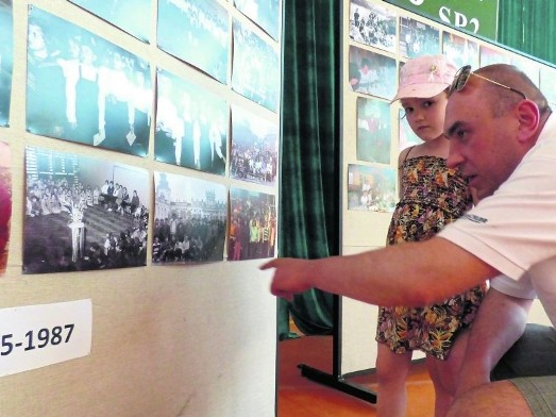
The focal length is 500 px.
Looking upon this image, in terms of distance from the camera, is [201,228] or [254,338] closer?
[201,228]

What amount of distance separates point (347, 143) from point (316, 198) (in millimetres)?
748

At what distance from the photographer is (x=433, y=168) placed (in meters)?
1.37

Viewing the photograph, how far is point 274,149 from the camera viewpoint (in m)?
1.34

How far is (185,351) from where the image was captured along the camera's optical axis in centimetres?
100

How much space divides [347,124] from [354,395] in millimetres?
1026

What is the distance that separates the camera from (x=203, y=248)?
1.04 m

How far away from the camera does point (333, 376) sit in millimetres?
1974

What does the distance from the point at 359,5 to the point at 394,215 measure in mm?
906

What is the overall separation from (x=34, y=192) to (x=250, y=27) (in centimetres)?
71

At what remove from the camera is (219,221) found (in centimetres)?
109

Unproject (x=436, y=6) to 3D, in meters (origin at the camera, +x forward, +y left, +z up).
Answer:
(2.51, -0.80, 1.01)

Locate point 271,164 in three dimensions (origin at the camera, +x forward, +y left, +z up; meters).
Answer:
(1.32, 0.02, 0.12)

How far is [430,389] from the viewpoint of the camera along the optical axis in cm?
203

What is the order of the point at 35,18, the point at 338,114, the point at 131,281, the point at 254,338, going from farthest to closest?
the point at 338,114, the point at 254,338, the point at 131,281, the point at 35,18

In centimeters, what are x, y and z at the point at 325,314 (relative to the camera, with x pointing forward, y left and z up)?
(268, -26, -57)

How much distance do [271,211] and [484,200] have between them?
0.64m

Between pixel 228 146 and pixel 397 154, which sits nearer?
pixel 228 146

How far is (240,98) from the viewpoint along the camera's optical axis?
3.82 feet

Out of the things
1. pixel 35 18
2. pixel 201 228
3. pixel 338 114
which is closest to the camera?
pixel 35 18

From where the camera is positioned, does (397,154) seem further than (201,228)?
Yes

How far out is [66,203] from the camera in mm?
717

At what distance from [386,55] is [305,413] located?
1.37 m
